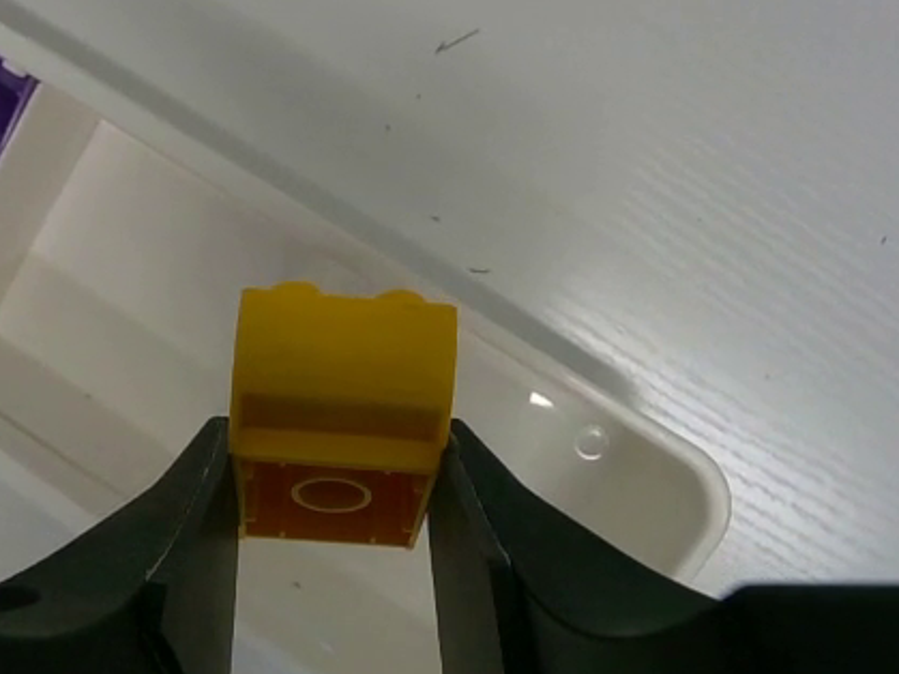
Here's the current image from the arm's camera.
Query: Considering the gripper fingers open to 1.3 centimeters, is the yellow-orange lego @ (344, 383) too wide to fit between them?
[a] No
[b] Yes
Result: b
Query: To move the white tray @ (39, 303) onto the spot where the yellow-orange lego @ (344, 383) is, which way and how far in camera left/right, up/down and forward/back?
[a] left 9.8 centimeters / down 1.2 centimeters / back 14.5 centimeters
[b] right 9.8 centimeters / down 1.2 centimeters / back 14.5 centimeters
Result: b
